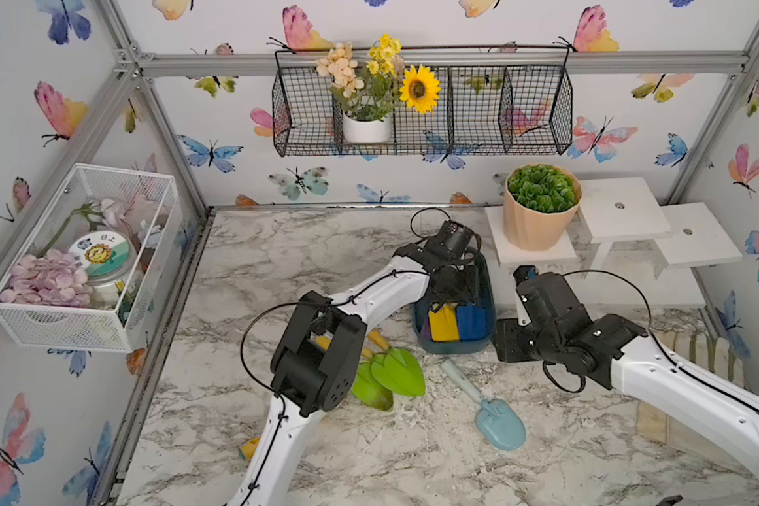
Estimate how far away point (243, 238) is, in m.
1.178
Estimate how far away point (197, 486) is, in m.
0.826
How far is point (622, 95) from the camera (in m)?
1.036
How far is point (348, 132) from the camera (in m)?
0.944
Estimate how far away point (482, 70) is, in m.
0.950
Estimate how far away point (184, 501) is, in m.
0.815
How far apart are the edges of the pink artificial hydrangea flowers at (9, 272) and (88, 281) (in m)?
0.085
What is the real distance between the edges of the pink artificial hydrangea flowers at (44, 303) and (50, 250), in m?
0.072
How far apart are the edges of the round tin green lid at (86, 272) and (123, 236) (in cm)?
6.4
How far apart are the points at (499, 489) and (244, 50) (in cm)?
92.2
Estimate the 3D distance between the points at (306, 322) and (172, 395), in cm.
49.0
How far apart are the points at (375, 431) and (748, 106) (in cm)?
96.7
